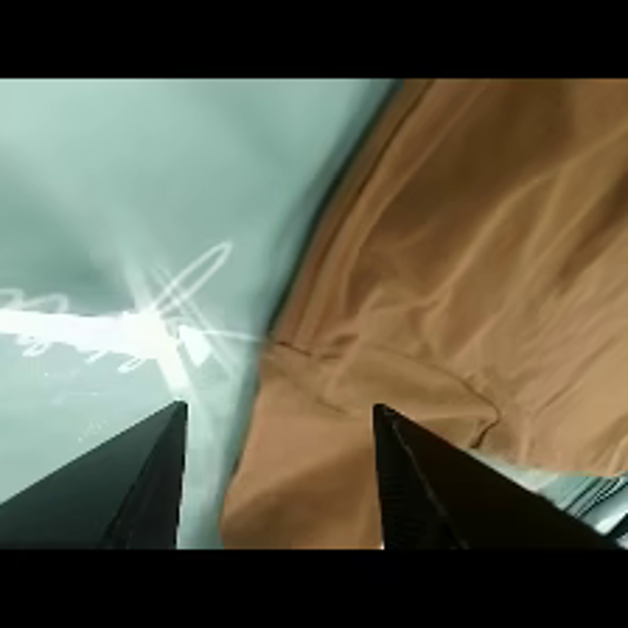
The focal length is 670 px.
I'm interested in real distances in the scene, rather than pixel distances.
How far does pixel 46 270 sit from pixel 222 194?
43 millimetres

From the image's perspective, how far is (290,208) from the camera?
176mm

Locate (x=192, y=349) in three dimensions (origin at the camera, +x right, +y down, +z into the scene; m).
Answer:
(-0.028, 0.007, 0.190)

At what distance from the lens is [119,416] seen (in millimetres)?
191

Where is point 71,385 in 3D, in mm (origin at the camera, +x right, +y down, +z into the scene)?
(-56, 16, 172)

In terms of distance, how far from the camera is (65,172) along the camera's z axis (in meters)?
0.13

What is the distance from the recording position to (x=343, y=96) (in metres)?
0.16

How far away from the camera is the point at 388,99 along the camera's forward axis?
17.0 centimetres

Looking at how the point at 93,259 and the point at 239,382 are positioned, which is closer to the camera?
the point at 93,259

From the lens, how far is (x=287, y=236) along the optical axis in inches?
7.18

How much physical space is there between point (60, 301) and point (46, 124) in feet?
0.14

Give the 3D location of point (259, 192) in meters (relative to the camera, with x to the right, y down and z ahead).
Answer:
(-0.008, -0.032, 0.165)

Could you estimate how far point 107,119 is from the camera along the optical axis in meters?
0.13

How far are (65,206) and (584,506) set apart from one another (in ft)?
2.69

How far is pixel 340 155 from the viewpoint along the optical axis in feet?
0.57

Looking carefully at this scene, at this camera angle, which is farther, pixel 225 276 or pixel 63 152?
pixel 225 276

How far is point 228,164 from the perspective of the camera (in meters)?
0.15

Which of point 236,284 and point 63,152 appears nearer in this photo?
point 63,152

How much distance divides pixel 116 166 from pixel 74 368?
57mm
